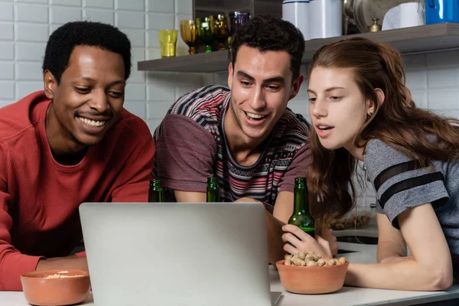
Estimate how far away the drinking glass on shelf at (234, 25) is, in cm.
315.6
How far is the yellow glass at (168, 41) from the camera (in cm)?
358.0
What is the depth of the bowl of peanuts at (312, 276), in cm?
139.9
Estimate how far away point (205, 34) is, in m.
3.312
